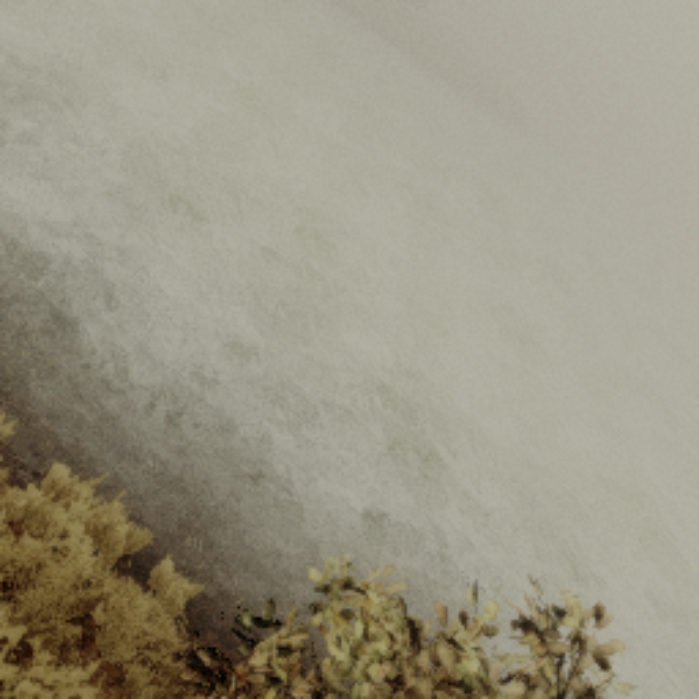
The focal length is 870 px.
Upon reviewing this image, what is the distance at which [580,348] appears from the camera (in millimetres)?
21448

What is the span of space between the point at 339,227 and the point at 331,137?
5.87 metres

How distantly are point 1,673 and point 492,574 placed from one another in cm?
643

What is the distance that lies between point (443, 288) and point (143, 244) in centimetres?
852

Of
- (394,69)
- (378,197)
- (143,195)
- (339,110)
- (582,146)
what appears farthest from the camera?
(582,146)

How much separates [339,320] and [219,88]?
26.5 ft

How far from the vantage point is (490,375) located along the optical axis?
15580mm

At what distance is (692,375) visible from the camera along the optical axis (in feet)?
91.2

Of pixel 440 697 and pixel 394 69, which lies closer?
pixel 440 697

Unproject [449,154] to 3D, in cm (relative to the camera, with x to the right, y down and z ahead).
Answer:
(328, -665, 3021)

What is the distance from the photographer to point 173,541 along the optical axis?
6.84 metres

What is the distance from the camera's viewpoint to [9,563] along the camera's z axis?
519 cm

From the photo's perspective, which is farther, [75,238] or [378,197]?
[378,197]

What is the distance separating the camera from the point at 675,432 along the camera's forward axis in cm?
2116

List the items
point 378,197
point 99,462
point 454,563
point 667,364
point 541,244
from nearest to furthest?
point 99,462 → point 454,563 → point 378,197 → point 667,364 → point 541,244

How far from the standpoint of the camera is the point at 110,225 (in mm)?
10499

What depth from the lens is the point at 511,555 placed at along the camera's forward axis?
10566 mm

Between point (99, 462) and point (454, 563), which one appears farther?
point (454, 563)

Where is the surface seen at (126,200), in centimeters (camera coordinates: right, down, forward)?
(-296, -196, 1137)

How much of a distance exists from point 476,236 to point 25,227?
15952mm

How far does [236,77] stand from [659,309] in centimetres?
1956

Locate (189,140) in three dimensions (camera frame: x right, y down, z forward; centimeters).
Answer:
(-278, -358, 1488)
